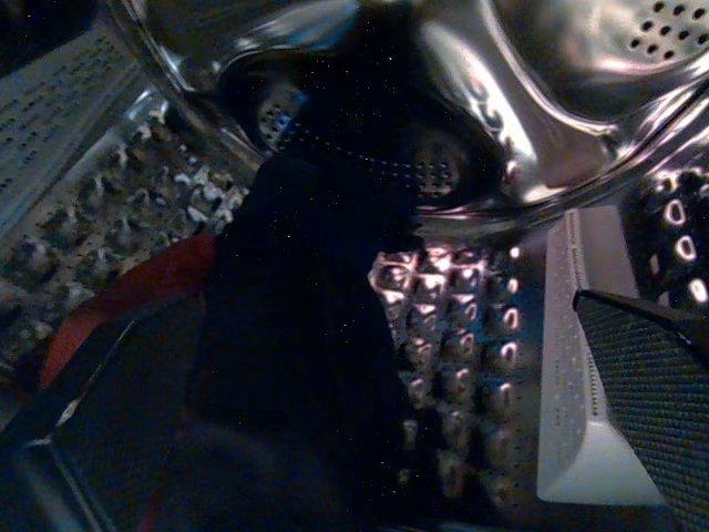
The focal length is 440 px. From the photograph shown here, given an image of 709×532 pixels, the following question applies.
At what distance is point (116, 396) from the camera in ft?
0.228

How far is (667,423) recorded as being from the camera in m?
0.071

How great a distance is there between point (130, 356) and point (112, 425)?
0.011 metres

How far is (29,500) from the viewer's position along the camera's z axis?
5.6cm

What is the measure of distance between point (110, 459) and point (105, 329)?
22 mm

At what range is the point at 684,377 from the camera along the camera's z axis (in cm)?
6.6

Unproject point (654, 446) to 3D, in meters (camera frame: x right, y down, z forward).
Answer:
(0.053, 0.032, 0.075)

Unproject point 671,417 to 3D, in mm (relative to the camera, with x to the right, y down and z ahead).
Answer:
(52, 25, 70)

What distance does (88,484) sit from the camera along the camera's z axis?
6.0 cm

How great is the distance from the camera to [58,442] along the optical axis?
55 millimetres

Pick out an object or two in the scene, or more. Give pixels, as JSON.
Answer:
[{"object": "navy cloth", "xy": [300, 288]}, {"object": "coral-red cloth", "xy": [134, 293]}]

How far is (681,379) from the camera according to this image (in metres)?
0.067

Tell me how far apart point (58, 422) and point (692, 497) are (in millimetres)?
96

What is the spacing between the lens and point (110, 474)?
0.066m
